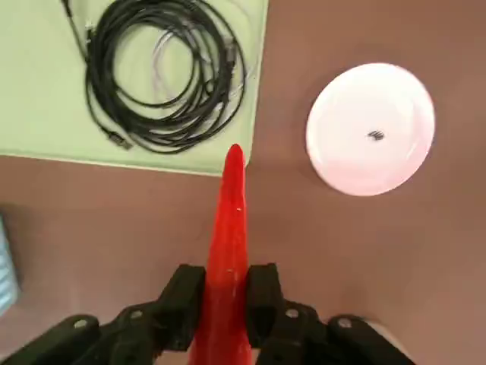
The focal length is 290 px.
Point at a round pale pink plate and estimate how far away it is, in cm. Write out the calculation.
Location: (372, 122)
Opposite edges: (370, 64), (370, 195)
Apparent size = 195 - 64 = 131 px
Physical size ≈ 18.4 cm
Depth = focal length × physical size / apparent size = 290 × 18.4 / 131 = 40.7 cm
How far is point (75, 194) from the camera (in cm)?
42.8
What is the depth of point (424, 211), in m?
0.46
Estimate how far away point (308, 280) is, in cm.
47.6
